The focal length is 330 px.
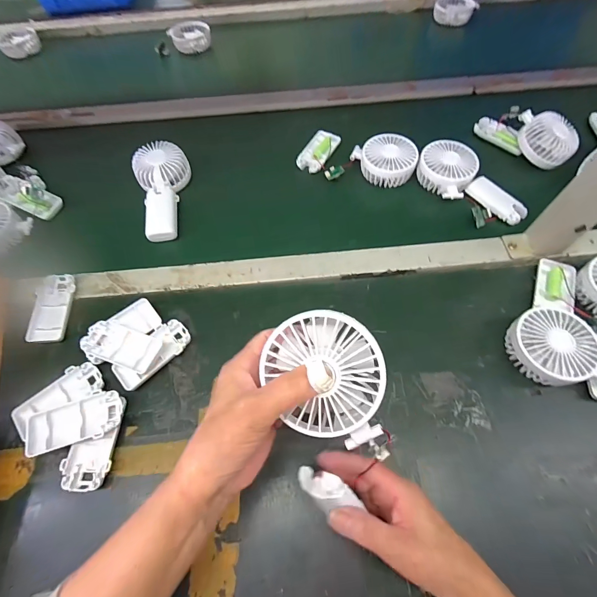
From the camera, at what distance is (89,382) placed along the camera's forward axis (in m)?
0.398

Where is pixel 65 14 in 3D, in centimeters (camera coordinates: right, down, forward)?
(-57.9, -70.6, 80.8)

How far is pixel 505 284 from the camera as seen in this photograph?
0.449 metres

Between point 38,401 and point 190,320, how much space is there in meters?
0.192

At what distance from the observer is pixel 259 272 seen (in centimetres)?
46.5

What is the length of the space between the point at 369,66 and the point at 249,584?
1175 millimetres

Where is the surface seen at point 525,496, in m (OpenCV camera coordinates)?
(0.234, 0.204, 0.334)

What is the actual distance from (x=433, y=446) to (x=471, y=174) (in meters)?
0.397

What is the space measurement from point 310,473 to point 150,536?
0.415 ft

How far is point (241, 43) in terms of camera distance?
3.208ft

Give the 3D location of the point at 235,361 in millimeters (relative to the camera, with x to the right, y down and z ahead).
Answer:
(-48, 48, 250)

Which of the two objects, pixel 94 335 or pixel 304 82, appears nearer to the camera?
pixel 94 335

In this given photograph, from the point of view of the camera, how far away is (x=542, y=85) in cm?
62.8

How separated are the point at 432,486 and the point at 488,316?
22.3cm

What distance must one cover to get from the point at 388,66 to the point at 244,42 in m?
0.434

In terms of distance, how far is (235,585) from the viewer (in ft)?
1.006

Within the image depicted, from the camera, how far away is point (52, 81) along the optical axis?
0.825 meters

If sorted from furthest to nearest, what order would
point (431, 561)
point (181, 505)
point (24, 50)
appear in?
point (24, 50) → point (431, 561) → point (181, 505)

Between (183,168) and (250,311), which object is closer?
(250,311)

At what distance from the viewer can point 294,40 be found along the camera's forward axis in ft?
3.169

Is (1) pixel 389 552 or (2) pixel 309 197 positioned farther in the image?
(2) pixel 309 197

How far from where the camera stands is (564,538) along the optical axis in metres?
0.315

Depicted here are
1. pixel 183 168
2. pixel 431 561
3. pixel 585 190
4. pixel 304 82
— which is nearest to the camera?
pixel 431 561
